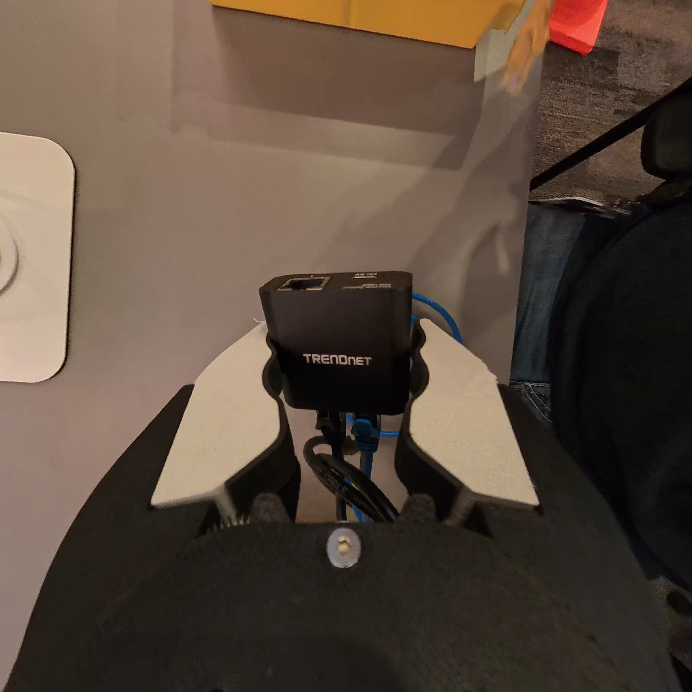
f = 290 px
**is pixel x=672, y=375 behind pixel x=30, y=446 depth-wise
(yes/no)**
No.

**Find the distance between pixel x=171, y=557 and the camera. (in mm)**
48 millimeters.

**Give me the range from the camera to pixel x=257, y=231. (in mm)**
291 millimeters.

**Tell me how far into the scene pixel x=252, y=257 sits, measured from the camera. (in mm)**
292 millimeters.

